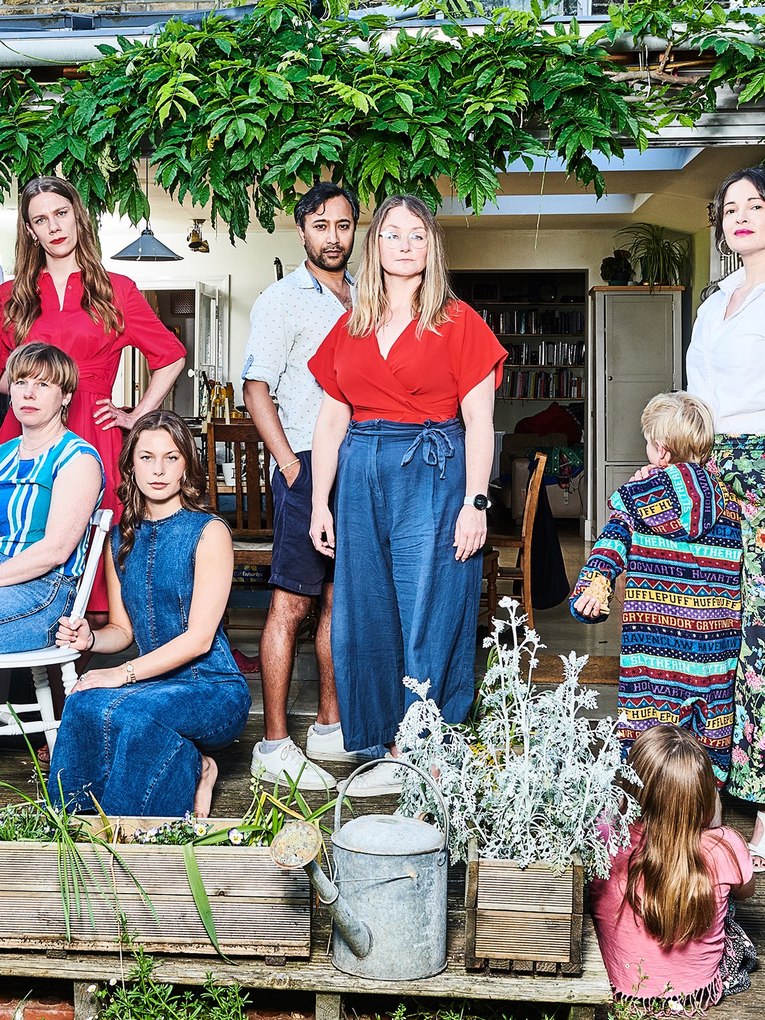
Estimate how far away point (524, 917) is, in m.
2.455
